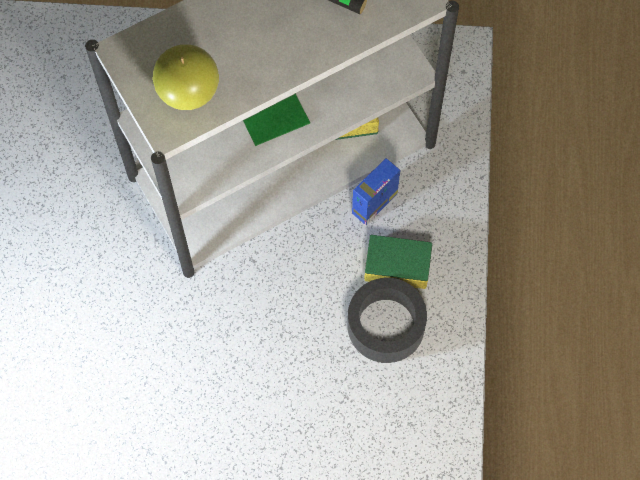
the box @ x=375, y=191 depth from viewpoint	1.90 metres
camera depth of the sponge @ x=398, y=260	1.92 metres
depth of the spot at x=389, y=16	1.66 metres
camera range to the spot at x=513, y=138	2.91 metres
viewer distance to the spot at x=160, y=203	1.98 metres
